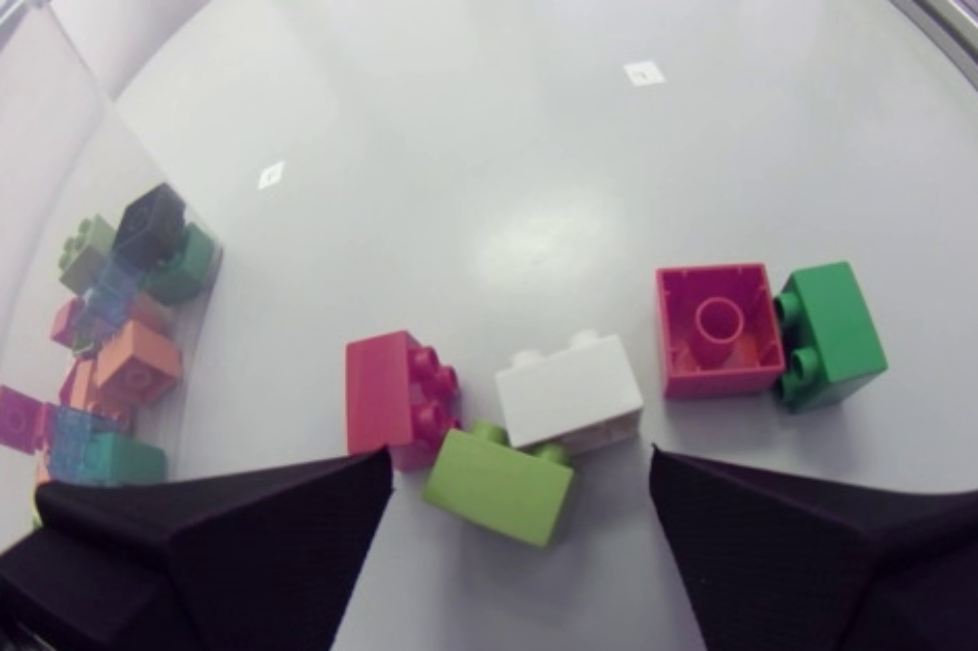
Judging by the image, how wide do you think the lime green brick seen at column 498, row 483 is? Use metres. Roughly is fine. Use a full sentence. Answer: A grasp on the lime green brick seen at column 498, row 483 requires a jaw opening of about 0.02 m.
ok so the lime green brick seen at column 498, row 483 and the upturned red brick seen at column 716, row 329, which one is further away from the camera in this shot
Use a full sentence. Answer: Depth comparison of the lime green brick seen at column 498, row 483 and the upturned red brick seen at column 716, row 329: the farther is the upturned red brick.
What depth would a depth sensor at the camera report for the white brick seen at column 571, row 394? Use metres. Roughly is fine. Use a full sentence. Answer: The scene depth at the white brick seen at column 571, row 394 is 0.11 m.
